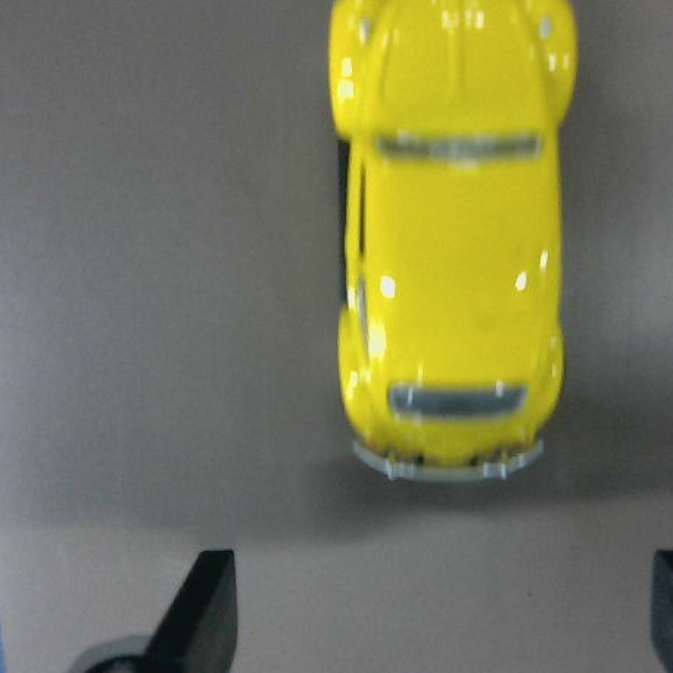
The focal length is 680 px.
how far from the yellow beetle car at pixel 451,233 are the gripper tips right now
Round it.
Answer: About 3 inches
